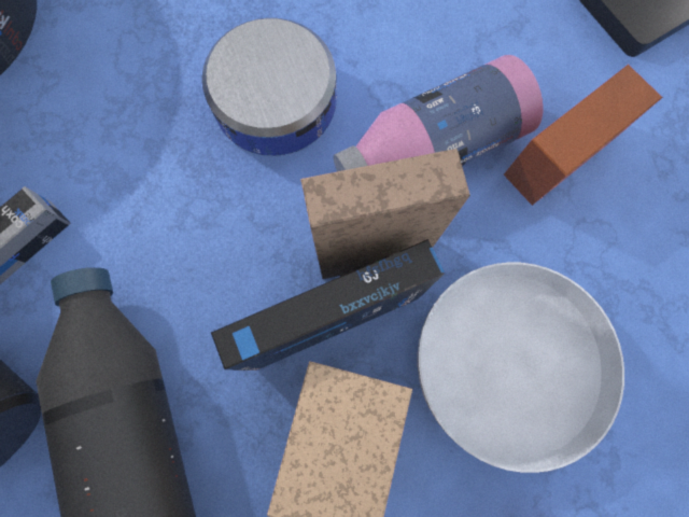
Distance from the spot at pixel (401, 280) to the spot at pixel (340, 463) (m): 0.087
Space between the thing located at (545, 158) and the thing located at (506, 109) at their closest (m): 0.007
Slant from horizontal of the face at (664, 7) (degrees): 0
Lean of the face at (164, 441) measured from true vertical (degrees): 18
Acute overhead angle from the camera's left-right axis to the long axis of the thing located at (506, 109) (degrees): 27
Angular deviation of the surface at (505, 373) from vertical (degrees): 90
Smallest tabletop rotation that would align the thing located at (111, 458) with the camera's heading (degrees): 19
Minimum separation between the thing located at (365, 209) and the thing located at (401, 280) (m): 0.007
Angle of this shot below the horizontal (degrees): 77
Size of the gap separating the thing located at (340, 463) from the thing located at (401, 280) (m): 0.011
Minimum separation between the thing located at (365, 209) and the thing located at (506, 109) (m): 0.018
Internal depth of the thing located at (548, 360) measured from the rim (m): 0.018
